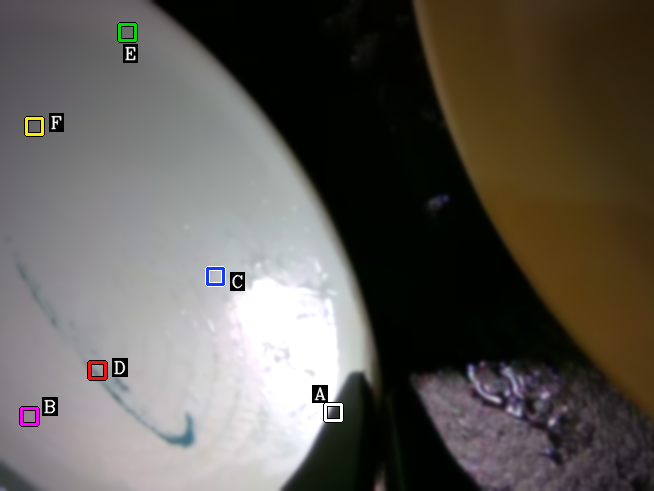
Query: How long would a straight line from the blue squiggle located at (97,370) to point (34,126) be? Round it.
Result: 3 inches.
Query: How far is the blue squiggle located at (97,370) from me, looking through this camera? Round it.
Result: 5 inches.
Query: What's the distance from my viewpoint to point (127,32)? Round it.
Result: 4 inches.
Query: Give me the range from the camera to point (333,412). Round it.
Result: 3 inches.
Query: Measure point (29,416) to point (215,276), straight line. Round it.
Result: 4 inches.
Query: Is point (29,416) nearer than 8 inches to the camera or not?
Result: Yes.
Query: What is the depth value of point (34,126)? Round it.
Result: 4 inches.
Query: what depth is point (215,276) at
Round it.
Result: 4 inches.
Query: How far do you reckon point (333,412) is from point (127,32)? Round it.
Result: 3 inches.
